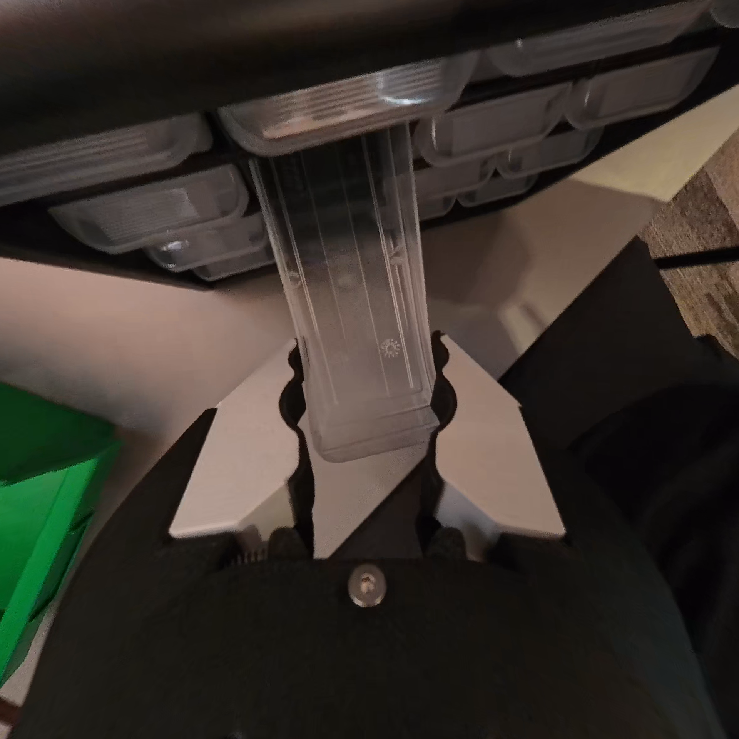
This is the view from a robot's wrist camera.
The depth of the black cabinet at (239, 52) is 4.3 cm.
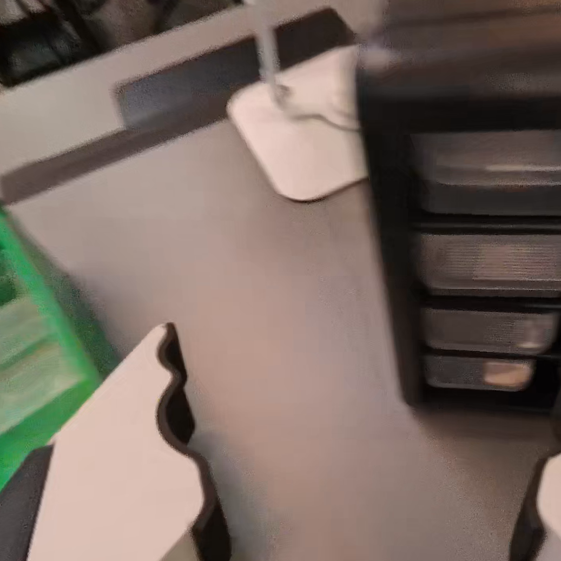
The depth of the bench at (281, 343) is 31.4 cm.
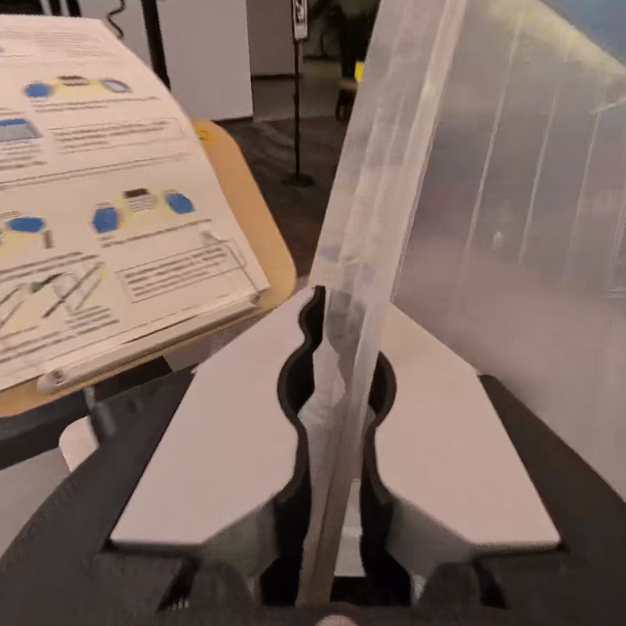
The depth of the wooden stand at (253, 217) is 52.1 cm.
